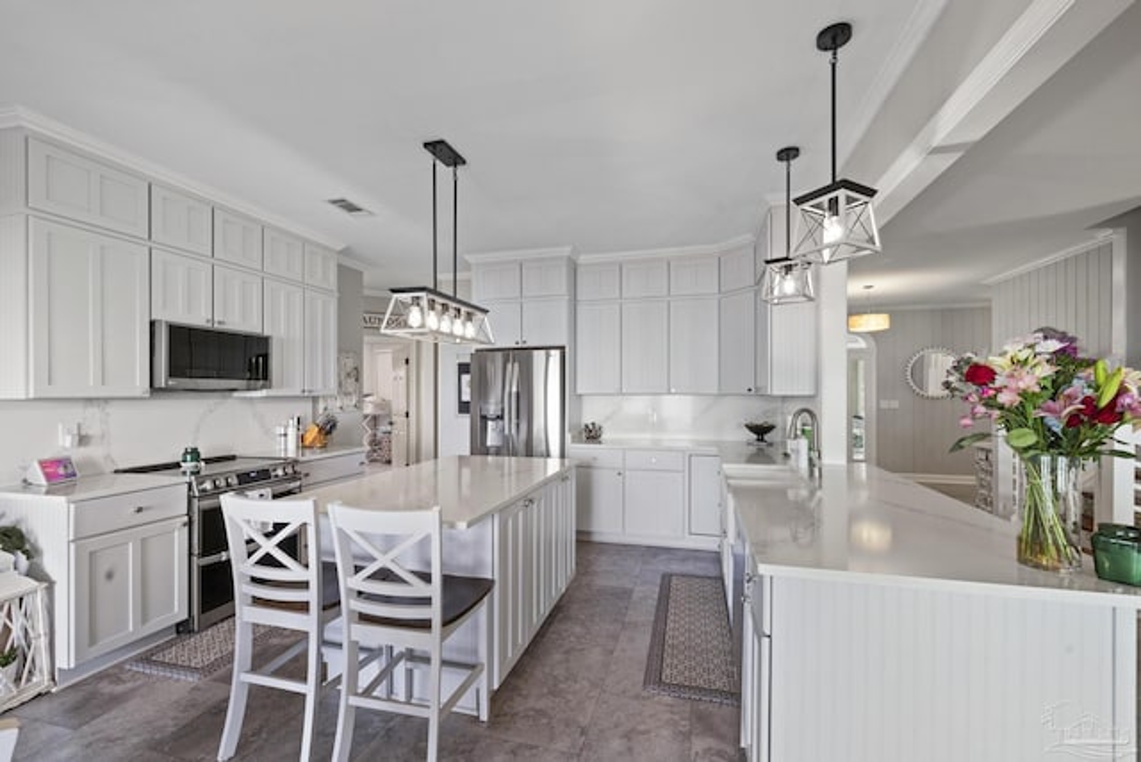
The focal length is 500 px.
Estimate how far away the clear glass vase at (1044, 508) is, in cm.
126.5
